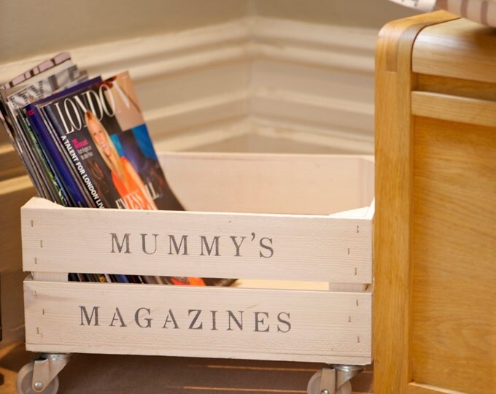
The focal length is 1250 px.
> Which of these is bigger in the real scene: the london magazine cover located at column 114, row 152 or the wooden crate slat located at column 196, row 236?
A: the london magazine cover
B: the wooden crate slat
B
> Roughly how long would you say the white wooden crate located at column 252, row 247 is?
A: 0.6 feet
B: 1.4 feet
B
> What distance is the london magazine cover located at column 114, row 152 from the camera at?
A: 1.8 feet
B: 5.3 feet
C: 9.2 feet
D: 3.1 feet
B
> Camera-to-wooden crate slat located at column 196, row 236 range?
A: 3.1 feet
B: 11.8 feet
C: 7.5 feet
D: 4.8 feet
D
